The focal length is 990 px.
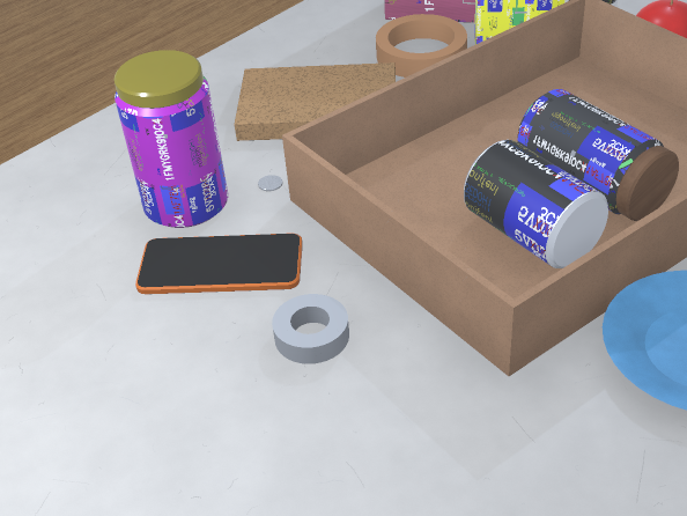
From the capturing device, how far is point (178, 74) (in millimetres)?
861

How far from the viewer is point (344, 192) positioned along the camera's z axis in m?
0.86

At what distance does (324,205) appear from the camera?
0.90 metres

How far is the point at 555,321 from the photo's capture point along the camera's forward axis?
772mm

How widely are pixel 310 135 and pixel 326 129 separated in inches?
0.73

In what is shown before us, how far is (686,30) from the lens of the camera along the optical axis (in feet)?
3.40

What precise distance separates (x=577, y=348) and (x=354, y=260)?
21.4 centimetres

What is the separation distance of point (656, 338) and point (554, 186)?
14.9cm

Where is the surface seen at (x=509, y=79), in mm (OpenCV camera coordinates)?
(177, -191, 1062)

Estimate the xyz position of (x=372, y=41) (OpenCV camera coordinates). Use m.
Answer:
(0.035, -0.257, 1.181)

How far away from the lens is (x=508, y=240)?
0.89 metres

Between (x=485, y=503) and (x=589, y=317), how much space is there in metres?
0.20

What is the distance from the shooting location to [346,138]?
0.95m

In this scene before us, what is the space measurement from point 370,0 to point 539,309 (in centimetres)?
63.7

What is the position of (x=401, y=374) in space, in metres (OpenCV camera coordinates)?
(0.046, 0.092, 0.781)

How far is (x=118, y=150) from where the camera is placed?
1.04 meters

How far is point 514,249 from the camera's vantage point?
0.88 metres
